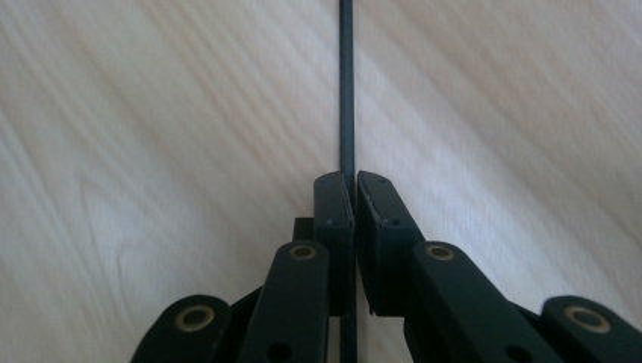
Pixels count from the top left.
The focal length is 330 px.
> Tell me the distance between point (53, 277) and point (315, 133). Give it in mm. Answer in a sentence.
The estimated distance from point (315, 133) to point (53, 277) is 105 mm.
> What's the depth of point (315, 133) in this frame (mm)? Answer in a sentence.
The camera sees point (315, 133) at a depth of 116 mm.
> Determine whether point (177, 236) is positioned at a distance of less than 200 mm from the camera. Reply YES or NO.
YES
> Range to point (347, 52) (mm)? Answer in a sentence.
From the viewpoint of this photo, point (347, 52) is 118 mm away.
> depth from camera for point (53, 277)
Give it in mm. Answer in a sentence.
Looking through the camera, point (53, 277) is about 115 mm away.
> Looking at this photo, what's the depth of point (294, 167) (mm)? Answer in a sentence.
Along the camera's viewing axis, point (294, 167) is 115 mm out.
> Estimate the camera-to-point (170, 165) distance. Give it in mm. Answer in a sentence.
Seen from the camera, point (170, 165) lies at a depth of 118 mm.
